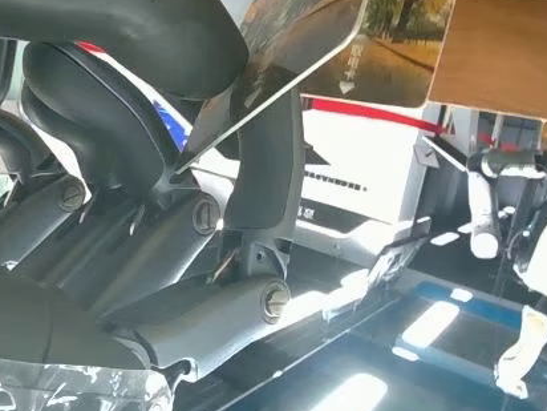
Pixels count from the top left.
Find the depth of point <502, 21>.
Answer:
Depth: 21.7 centimetres.
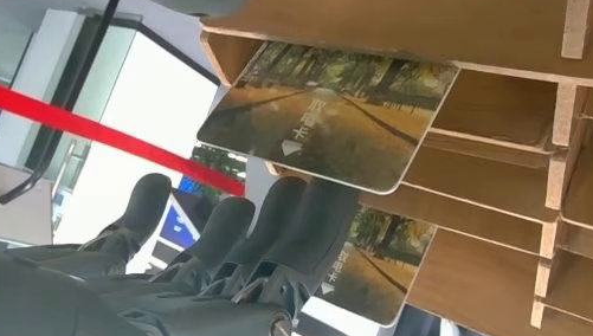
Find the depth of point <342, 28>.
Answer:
Depth: 12.8 centimetres.
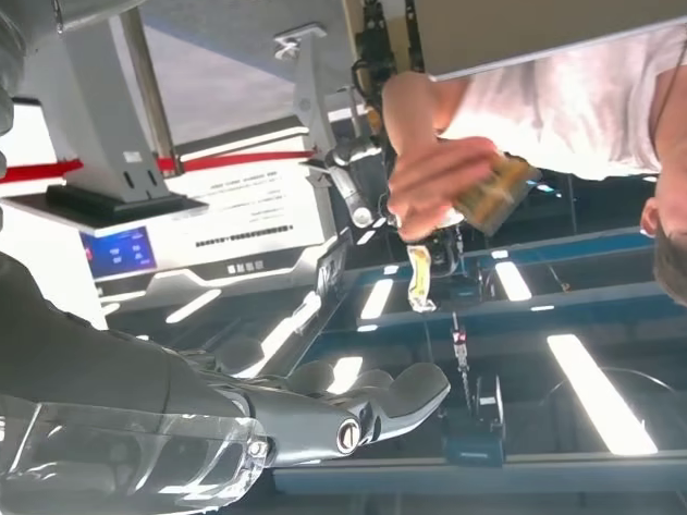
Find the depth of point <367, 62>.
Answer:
Depth: 193.1 centimetres.
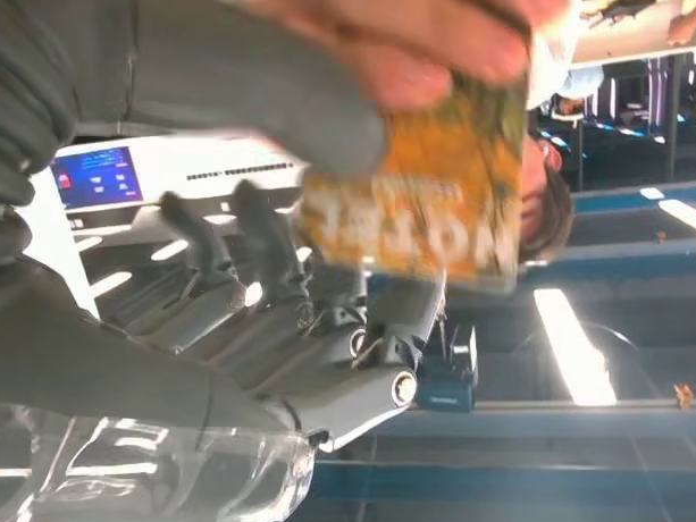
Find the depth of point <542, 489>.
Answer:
Depth: 210.8 centimetres.
